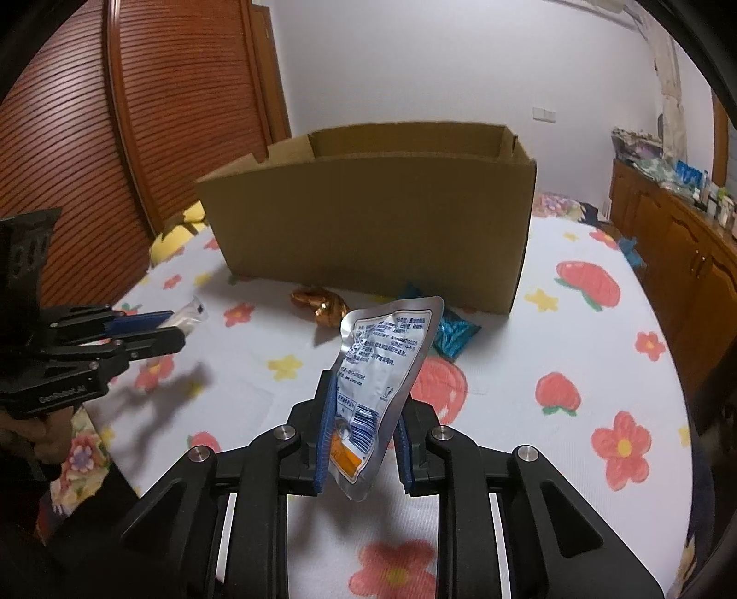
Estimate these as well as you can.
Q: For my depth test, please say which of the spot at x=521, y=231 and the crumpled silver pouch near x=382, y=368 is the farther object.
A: the spot at x=521, y=231
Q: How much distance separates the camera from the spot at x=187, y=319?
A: 16.7cm
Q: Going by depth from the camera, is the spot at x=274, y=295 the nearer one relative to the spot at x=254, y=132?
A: yes
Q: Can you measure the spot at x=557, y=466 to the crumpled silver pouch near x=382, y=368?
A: 12.2cm
